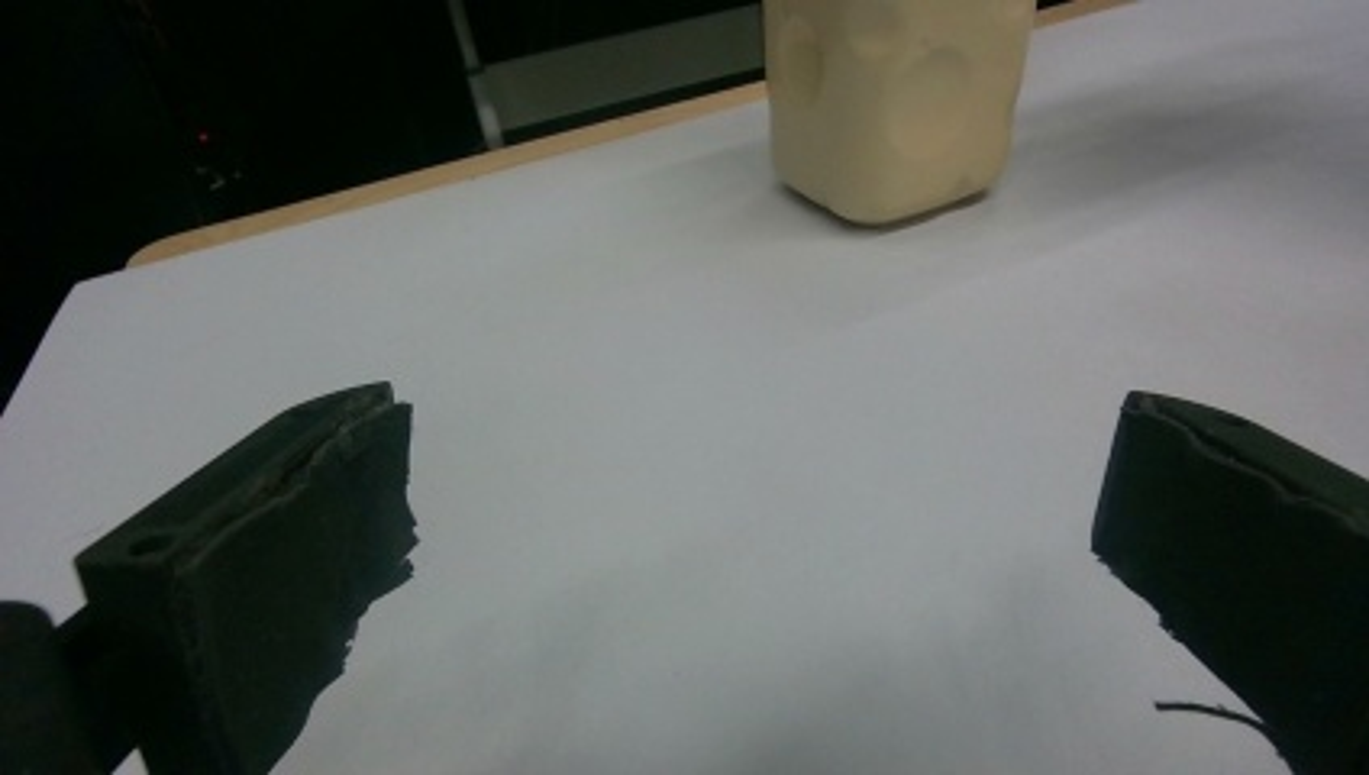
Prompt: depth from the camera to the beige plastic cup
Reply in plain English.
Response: The beige plastic cup appears at a camera distance of 25.4 cm.

